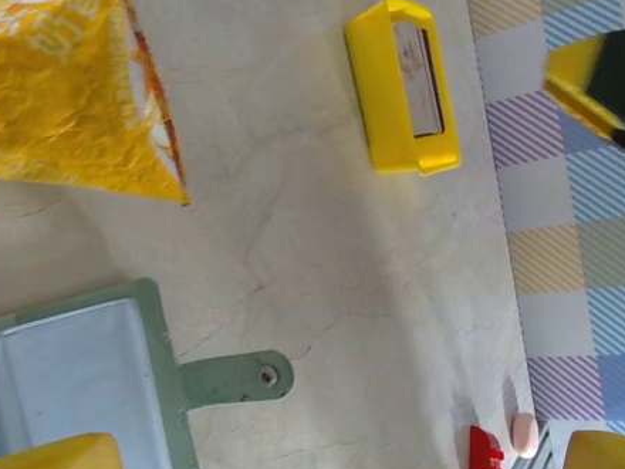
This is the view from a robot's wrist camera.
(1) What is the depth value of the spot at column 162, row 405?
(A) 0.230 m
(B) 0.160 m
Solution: (A) 0.230 m
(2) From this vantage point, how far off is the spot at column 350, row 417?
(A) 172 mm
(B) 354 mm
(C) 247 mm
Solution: (B) 354 mm
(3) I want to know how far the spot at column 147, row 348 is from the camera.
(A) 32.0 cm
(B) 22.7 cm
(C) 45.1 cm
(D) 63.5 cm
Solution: (B) 22.7 cm
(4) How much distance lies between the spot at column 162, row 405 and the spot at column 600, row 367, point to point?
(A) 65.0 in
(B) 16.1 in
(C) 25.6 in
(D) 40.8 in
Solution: (C) 25.6 in
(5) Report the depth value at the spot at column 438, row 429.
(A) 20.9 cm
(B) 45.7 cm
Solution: (B) 45.7 cm
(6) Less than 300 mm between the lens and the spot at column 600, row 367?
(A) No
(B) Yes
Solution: (A) No
